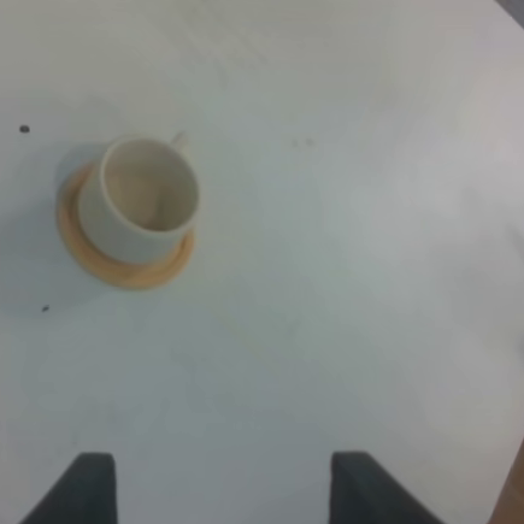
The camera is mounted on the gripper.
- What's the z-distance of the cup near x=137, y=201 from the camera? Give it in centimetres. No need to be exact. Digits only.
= 39
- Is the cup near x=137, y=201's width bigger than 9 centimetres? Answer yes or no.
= No.
